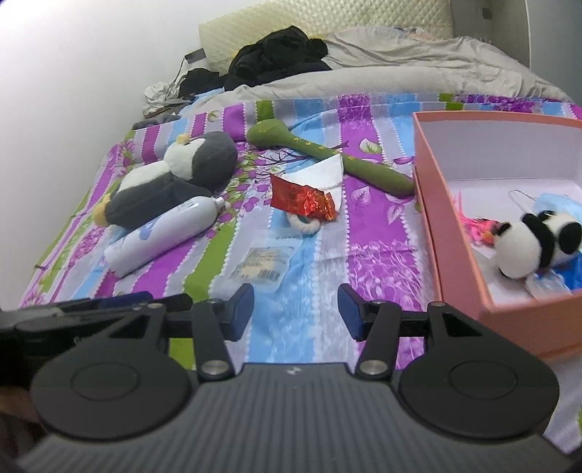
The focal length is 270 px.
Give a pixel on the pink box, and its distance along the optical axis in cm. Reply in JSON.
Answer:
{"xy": [450, 233], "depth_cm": 18.1}

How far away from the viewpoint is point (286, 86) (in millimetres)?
709

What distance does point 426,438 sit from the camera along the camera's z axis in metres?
0.033

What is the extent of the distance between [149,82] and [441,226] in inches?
83.71

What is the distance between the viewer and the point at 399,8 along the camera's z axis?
1.277 metres

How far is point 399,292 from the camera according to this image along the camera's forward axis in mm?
244

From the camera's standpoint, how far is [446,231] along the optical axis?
194 mm

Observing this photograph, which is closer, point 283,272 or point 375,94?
point 283,272

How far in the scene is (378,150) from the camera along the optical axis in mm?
482

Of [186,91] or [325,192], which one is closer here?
[325,192]

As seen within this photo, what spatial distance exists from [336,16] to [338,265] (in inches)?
71.93

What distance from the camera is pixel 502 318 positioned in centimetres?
10.6

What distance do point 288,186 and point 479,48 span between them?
1135mm

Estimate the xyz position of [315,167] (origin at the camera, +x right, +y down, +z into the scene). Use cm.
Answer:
(3.4, -9.8, 45.8)

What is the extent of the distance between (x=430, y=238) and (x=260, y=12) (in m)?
1.917

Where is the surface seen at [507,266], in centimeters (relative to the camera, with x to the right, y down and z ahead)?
(21.5, 4.2, 20.9)

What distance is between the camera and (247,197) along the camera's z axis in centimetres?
45.8

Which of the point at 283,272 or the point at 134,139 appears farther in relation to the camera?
the point at 134,139
